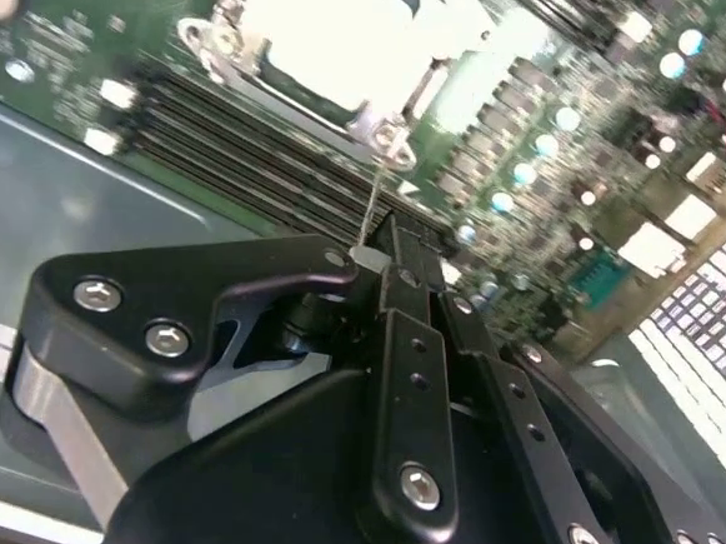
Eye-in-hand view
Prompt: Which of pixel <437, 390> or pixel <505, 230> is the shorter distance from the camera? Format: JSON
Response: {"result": "pixel <437, 390>"}

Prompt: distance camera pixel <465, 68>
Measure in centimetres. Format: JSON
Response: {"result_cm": 19.3}

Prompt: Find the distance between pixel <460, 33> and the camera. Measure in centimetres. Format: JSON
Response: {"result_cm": 18.3}

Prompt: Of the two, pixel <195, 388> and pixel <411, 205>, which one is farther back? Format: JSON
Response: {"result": "pixel <411, 205>"}

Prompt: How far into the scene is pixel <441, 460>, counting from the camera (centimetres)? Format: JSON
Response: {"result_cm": 7.1}

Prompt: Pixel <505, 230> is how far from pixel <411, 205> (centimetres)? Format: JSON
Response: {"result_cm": 4.6}

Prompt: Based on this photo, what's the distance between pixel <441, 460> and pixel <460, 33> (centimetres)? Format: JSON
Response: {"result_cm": 16.4}

